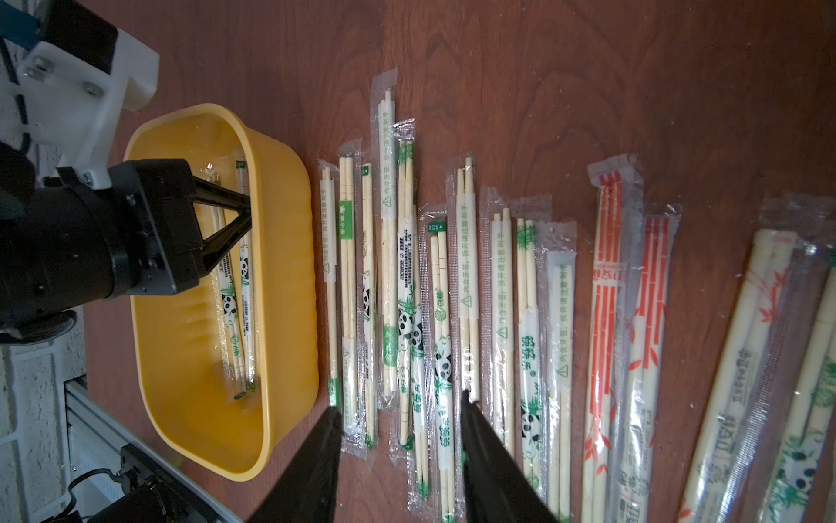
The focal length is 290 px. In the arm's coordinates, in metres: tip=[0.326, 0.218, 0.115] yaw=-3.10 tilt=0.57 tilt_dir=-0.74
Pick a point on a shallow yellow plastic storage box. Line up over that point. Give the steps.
Shallow yellow plastic storage box: at (224, 433)
Spot straight below the gripper: (473, 334)
Offset right in the image ≈ -0.201 m
Offset up in the image ≈ -0.099 m
Image right, in the arm's axes = (cos(yaw), sin(yaw)) = (cos(-3.10), sin(-3.10)) = (-0.999, -0.042)
Image up, in the arm's axes = (-sin(yaw), cos(yaw)) = (0.042, -0.999)
Move = offset right * image right + offset up * image up = -0.201 * (-0.999, -0.042) + (-0.099) * (0.042, -0.999) = (0.197, 0.107) m
Goal = tip + move = (0.326, 0.218) + (0.197, 0.107) = (0.523, 0.325) m
Length of the move = sqrt(0.197^2 + 0.107^2) = 0.224 m
Already lined up (within 0.02 m)? 0.224 >= 0.02, so no
